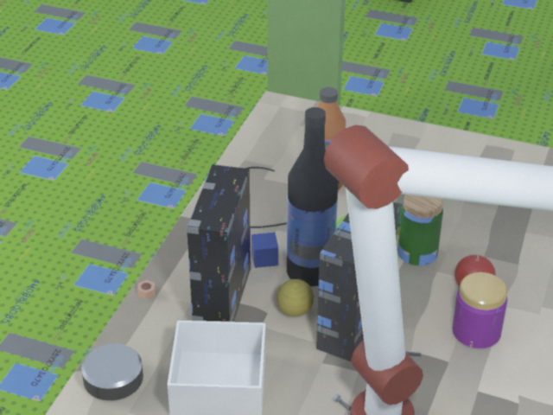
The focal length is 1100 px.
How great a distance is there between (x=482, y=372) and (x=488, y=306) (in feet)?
0.324

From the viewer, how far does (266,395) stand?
60.99 inches

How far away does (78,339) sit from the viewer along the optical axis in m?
2.824

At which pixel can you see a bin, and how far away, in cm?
(217,365), 159.0 cm

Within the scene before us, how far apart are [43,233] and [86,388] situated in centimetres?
166.9

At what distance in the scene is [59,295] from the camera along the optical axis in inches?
116.25

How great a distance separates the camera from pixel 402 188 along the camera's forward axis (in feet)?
3.909

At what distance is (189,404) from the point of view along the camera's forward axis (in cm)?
150.1

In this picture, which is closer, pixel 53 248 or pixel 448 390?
pixel 448 390

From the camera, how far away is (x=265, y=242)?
1.749m

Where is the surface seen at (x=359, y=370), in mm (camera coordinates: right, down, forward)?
(108, 213, 1438)

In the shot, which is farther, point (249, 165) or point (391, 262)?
point (249, 165)

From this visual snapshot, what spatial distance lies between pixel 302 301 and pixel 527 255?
40.2cm

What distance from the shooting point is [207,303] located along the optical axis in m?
1.612

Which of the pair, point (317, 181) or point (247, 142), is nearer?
point (317, 181)

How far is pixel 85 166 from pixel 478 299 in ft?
6.746

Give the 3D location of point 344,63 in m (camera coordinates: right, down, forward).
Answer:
(0.240, -0.509, 3.893)

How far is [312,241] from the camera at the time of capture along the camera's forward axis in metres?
1.668
